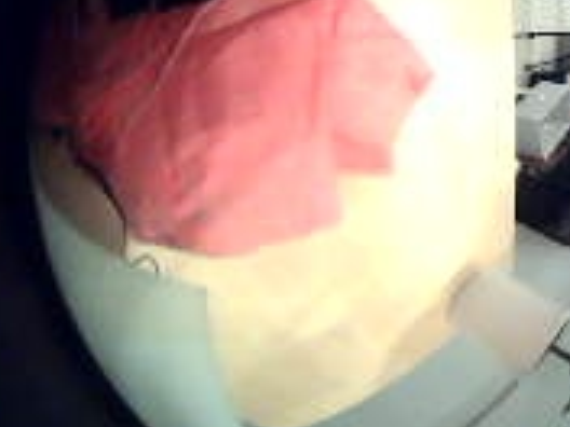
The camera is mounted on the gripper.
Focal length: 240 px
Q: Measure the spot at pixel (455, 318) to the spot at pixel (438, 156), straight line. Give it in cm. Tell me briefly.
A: The distance is about 38.0 centimetres.
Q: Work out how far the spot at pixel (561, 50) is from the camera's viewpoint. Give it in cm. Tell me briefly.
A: That's 65.6 centimetres.
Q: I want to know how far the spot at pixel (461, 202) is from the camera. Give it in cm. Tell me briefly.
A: 32.5 centimetres, roughly.
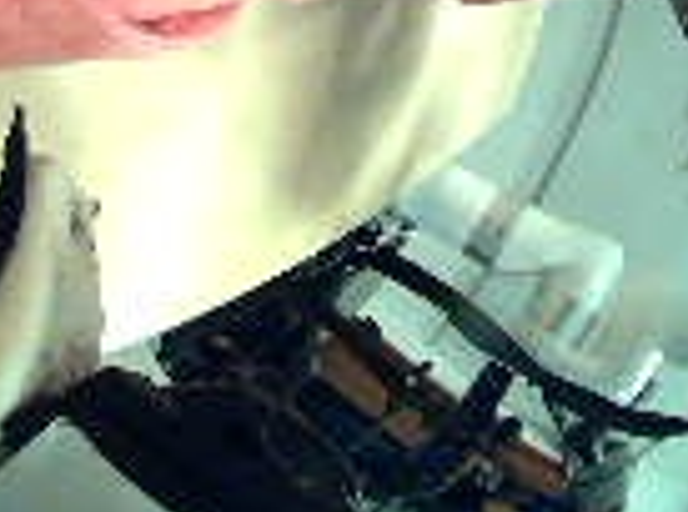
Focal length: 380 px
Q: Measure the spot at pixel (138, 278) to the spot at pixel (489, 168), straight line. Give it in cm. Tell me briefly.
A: The distance is about 133.0 centimetres.
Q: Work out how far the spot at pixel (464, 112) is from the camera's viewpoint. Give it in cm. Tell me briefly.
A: That's 44.8 centimetres.
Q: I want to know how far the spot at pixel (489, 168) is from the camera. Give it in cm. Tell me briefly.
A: 134.1 centimetres, roughly.
